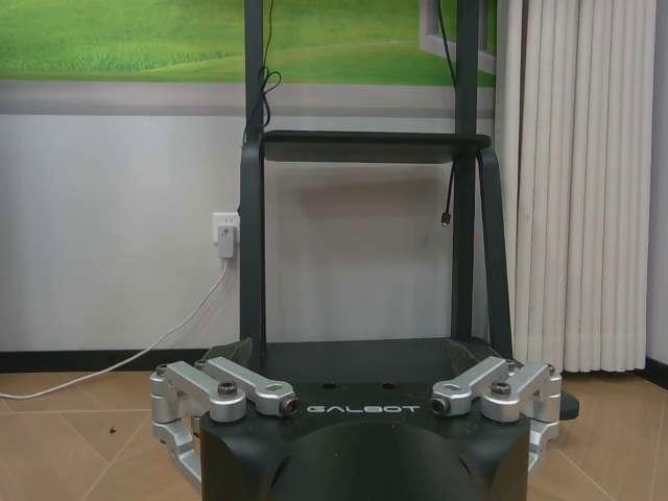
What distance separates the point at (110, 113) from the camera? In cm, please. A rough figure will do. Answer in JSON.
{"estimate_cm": 107}
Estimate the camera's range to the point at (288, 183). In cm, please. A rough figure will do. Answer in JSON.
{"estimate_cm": 111}
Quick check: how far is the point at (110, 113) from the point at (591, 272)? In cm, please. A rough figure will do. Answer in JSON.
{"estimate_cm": 131}
